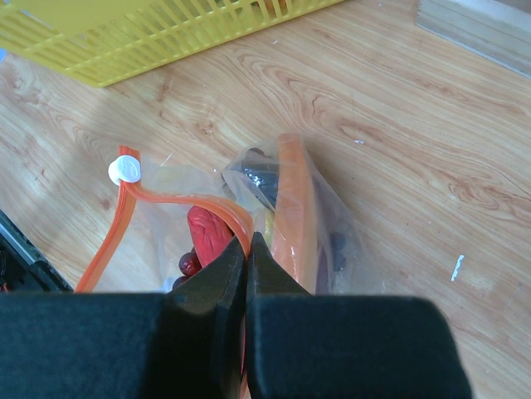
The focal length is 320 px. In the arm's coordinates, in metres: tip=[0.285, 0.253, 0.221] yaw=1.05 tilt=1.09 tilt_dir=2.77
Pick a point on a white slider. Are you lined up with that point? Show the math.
White slider: at (125, 169)
Spot straight below the gripper: (308, 253)
Error right in the image ≈ -0.067 m
Error up in the image ≈ 0.036 m
Image right, in the arm's axes = (cos(yaw), sin(yaw)) = (cos(1.05), sin(1.05)) = (0.498, 0.867)
Image up, in the arm's axes = (-sin(yaw), cos(yaw)) = (-0.867, 0.498)
Move = error right × image right + error up × image up = -0.067 × (0.498, 0.867) + 0.036 × (-0.867, 0.498) = (-0.065, -0.040) m
Goal = tip + move = (0.285, 0.253) + (-0.065, -0.040) = (0.220, 0.213) m
Distance to move = √((-0.065)² + (-0.040)²) = 0.076 m
Lined up (within 0.02 m)? 0.076 ≥ 0.02, so no
